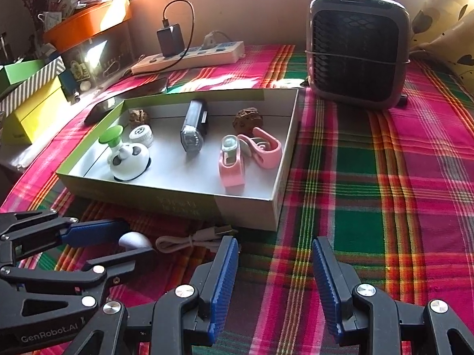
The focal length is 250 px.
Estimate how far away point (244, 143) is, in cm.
21.8
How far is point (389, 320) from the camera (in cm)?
6.0
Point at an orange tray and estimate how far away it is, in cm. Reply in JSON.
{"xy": [86, 24], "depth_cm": 37.2}
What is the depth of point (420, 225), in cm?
16.3
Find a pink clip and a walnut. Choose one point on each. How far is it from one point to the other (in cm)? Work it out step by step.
Pink clip: pixel (266, 149), depth ≈ 21.8 cm
Walnut: pixel (248, 118), depth ≈ 23.5 cm
Offset in the image plane ≈ 3.7 cm
Depth offset = 23.5 - 21.8 = 1.7 cm
Total distance = √(offset in the image plane² + depth offset²) = √(3.7² + 1.7²) = 4.1 cm
